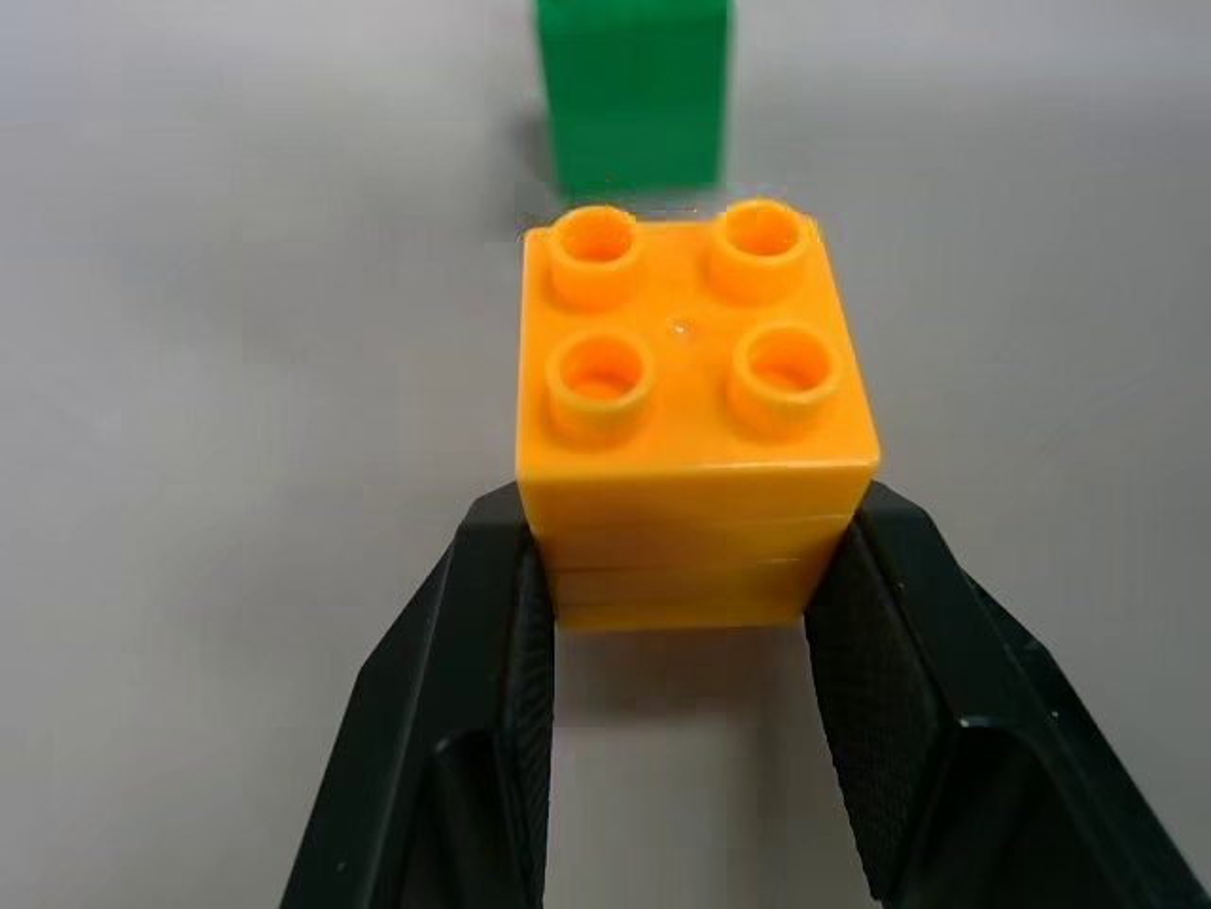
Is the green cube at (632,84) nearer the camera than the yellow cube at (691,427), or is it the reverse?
The yellow cube.

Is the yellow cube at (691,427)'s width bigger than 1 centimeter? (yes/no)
Yes.

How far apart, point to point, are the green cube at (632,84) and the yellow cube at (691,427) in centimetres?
Roughly 7.9 centimeters.

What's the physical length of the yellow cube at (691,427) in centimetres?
Roughly 4.9 centimeters.

